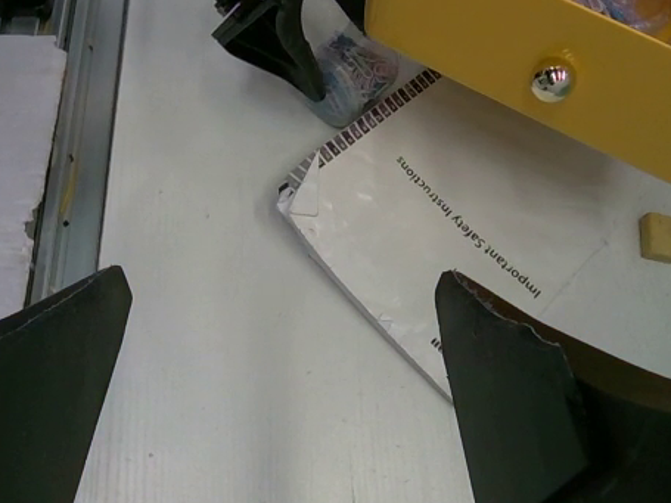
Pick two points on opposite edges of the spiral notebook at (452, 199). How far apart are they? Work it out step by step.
True span ≈ 18.3 cm
Edges: (370, 109), (549, 305)
Apparent span = √((549 − 370)² + (305 − 109)²) = 265 px
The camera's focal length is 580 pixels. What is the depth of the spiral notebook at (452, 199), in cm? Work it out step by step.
Distance from the camera = focal length × true span ÷ apparent span = 580 × 18.3 ÷ 265 = 40.1 cm
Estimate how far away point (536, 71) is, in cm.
30.3
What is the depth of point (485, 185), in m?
0.420
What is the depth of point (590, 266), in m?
0.403
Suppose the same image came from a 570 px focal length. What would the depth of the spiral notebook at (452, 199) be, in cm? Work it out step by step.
Distance from the camera = focal length × true span ÷ apparent span = 570 × 18.3 ÷ 265 = 39.4 cm
